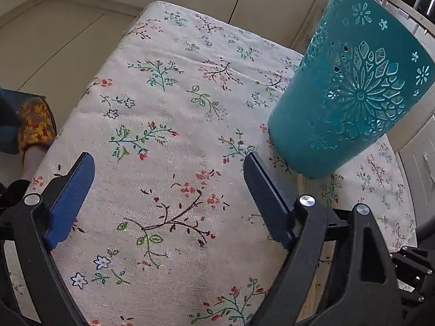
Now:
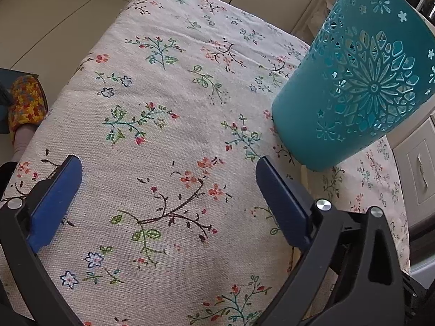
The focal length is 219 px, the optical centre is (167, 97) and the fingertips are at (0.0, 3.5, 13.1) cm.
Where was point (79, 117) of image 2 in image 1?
[87, 136]
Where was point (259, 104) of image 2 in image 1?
[255, 119]
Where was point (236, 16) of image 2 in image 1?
[233, 34]
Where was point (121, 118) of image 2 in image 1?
[125, 136]
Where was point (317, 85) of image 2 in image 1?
[307, 97]
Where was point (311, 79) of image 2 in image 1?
[301, 91]
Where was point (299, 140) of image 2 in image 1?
[294, 150]
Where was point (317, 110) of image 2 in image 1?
[309, 121]
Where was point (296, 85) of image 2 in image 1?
[288, 98]
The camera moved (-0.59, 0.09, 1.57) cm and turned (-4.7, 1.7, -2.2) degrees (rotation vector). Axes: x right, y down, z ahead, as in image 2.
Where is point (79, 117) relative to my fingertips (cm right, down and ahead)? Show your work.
Match in image 1: (87, 136)
Lens distortion: small
With the camera's turn undone = (87, 136) rotated by (4.7, -1.7, 2.2) degrees = (79, 115)
Parallax in y = 115 - 117 = -2 px, too small to triangulate
Estimated depth: about 13.6 cm
Right of the camera: about -5.8 cm
Down from the camera: about 1.3 cm
From the fingertips = (right, down, depth) - fingertips = (-5.8, 1.3, 13.6) - (0.0, 3.5, 13.1) = (-5.8, -2.2, 0.5) cm
Between the fingers? no
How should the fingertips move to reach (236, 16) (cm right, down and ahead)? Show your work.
Match in image 1: (233, 34)
Lens distortion: too large to triangulate
Estimated depth: about 31.0 cm
Right of the camera: about 10.6 cm
Down from the camera: about -12.6 cm
From the fingertips = (right, down, depth) - fingertips = (10.6, -12.6, 31.0) - (0.0, 3.5, 13.1) = (10.6, -16.1, 17.9) cm
Between the fingers? no
